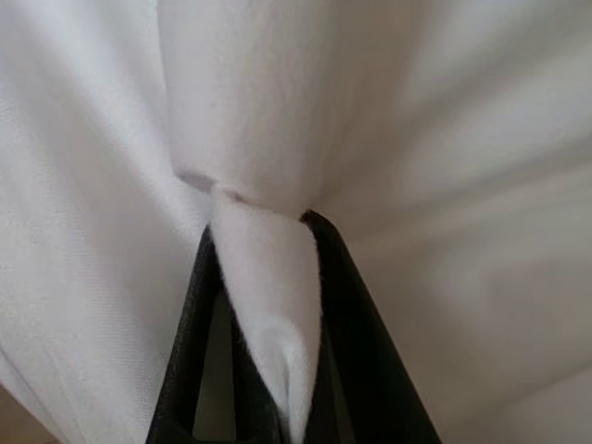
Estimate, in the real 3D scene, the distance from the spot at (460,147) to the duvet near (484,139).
5 mm
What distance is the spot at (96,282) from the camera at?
144 mm
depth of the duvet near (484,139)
163 mm
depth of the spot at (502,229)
169 mm
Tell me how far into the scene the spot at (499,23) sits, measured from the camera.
157 mm
